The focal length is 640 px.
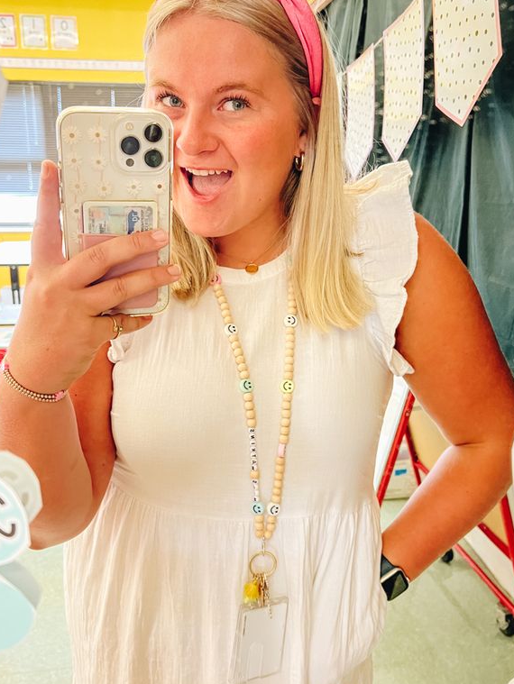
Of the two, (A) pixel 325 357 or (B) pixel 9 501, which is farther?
(A) pixel 325 357

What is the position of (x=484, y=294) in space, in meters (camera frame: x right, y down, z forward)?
(0.39, -0.08, 1.08)

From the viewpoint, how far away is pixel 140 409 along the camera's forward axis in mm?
667

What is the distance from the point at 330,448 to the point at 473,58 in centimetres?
70

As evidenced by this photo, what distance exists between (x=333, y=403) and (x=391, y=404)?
3.59 feet

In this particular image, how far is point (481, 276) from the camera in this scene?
1104mm

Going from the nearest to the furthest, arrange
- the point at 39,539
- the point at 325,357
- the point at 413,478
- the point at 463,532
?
the point at 39,539
the point at 325,357
the point at 463,532
the point at 413,478

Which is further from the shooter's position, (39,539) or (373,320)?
(373,320)

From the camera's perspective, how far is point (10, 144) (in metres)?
0.39

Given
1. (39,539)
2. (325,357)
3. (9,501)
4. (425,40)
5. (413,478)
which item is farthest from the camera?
(413,478)

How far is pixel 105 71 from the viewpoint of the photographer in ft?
1.75

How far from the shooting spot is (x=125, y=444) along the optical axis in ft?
2.23

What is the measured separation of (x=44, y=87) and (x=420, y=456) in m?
1.67

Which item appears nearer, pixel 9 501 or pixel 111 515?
pixel 9 501

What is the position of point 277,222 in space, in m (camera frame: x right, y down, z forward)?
(0.02, -0.14, 0.76)

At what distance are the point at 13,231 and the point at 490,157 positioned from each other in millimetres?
855

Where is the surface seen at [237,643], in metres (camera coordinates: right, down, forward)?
(-0.02, 0.33, 0.71)

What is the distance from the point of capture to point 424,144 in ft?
4.44

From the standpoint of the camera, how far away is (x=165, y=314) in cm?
70

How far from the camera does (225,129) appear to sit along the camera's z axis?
58 centimetres

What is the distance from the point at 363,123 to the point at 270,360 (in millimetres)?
1135

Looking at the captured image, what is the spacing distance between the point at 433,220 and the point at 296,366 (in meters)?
0.77

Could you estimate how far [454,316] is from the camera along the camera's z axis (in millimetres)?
736
